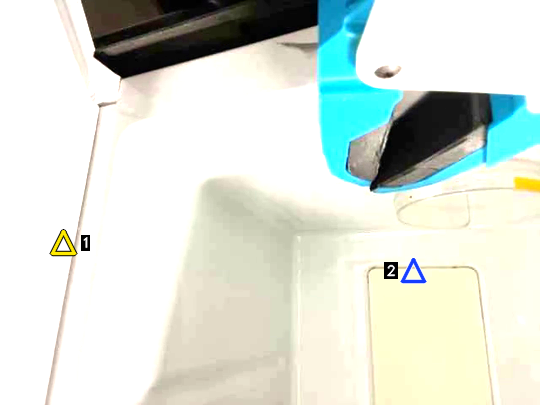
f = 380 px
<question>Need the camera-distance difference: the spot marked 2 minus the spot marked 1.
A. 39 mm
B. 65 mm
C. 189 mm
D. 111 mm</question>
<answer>C.</answer>
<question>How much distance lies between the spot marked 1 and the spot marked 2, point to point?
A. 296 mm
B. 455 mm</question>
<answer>A.</answer>
